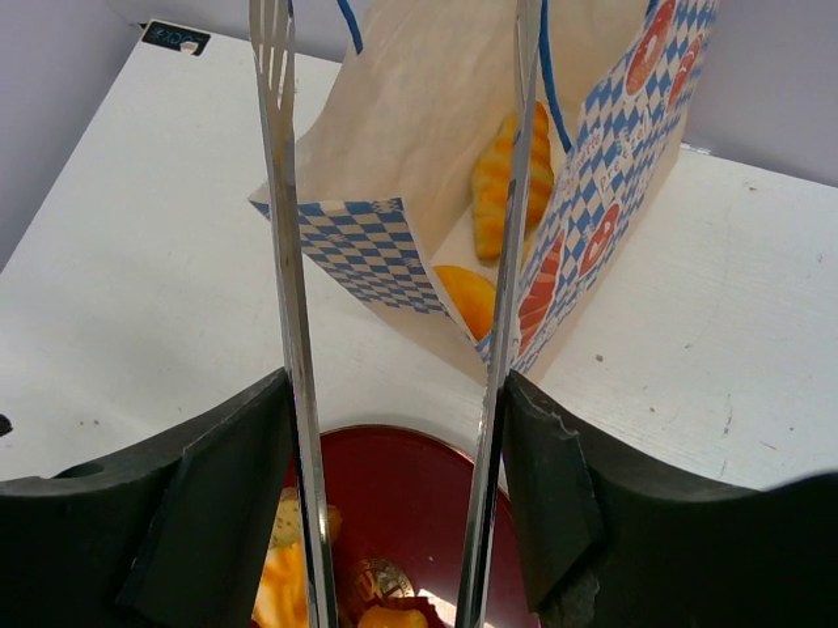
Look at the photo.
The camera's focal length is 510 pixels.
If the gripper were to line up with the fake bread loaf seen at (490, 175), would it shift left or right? right
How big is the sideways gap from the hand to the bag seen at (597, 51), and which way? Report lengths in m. 0.144 m right
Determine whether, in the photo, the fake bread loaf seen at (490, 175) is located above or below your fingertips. above
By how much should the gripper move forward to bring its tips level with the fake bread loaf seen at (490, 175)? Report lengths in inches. 12.5 in
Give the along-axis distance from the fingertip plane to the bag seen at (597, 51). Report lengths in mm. 334 mm
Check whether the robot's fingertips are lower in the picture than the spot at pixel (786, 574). no
